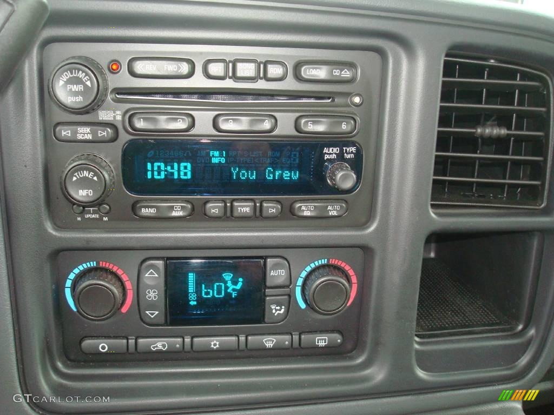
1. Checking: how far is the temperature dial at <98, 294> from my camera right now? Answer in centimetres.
about 36.1 cm
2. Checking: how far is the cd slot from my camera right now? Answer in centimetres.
about 35.5 cm
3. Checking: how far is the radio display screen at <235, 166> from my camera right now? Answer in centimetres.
about 35.9 cm
